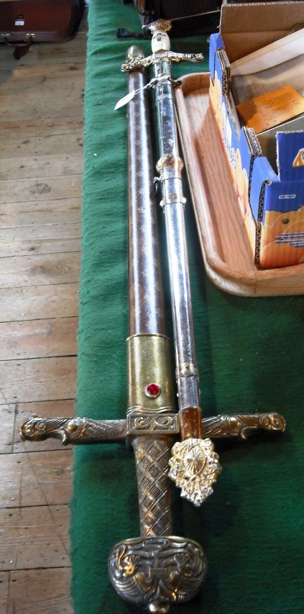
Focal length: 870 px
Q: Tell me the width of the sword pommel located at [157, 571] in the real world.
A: Best guess: 3in.
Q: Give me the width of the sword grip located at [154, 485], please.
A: Looks like 1in.
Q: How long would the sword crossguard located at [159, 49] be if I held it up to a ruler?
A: Around 4in, longest side.
